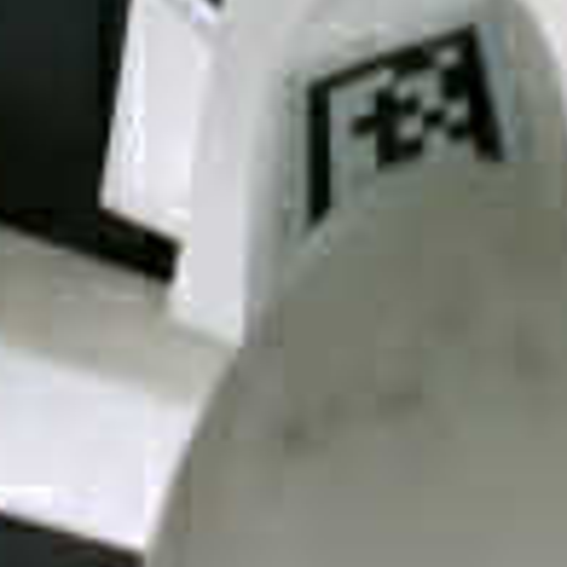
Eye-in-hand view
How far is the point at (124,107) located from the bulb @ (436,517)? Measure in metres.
0.144 m

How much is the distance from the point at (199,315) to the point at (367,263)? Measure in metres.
0.077 m

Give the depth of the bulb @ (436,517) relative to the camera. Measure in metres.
0.054 m

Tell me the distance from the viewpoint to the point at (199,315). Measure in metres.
0.139 m

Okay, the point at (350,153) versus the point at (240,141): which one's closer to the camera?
The point at (350,153)

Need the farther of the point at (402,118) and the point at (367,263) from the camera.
The point at (402,118)

